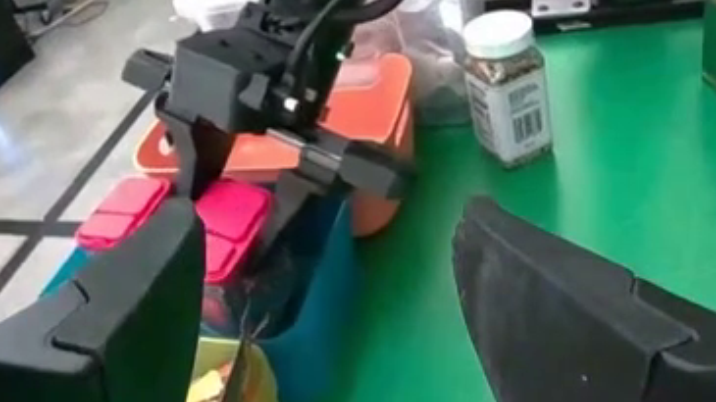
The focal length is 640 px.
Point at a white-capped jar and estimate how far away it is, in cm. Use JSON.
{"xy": [509, 100], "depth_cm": 43.8}
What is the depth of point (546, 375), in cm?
7.6
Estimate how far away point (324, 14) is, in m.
0.326
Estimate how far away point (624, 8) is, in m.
0.567
